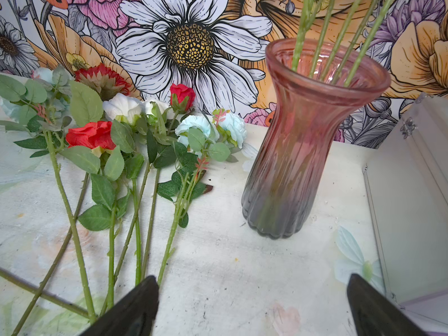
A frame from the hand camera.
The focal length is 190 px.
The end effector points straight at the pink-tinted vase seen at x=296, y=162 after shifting 4.3 cm right and 1.4 cm up.
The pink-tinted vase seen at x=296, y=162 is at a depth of 19.0 cm.
